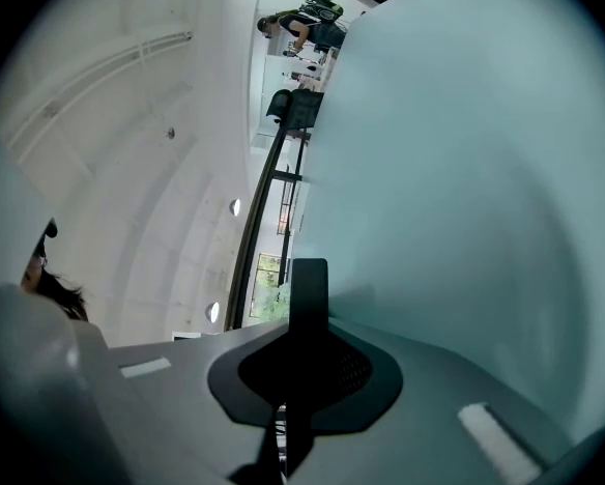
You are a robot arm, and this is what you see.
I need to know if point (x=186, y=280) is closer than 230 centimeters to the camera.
Nope
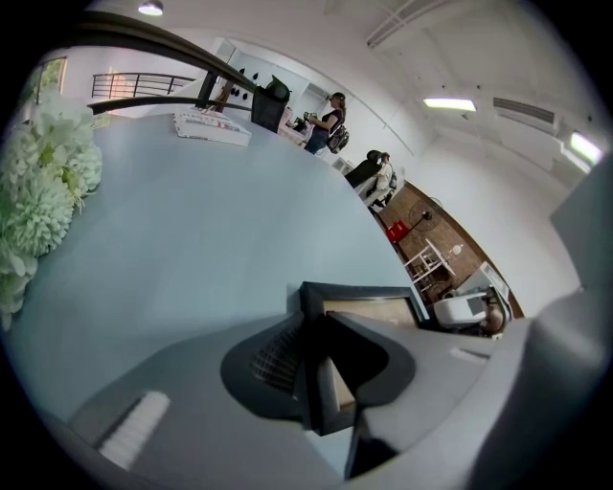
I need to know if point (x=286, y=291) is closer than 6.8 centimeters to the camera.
Nope
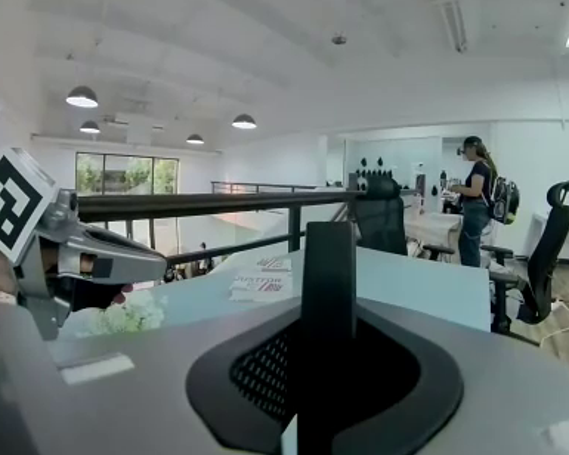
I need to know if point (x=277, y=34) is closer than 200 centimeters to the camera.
Nope
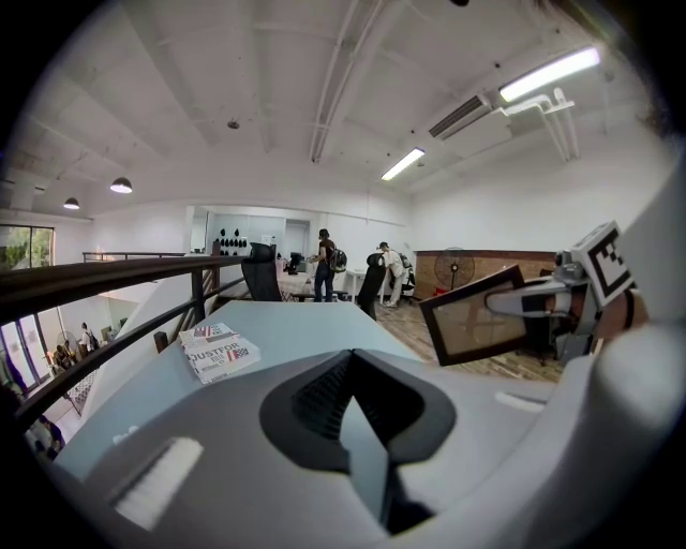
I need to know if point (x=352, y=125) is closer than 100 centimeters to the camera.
Nope
